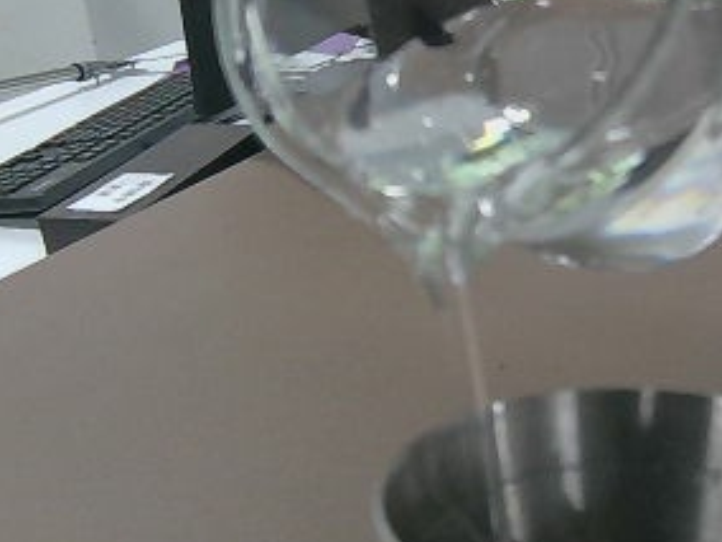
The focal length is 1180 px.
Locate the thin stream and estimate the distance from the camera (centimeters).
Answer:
(469, 347), 57.7 centimeters
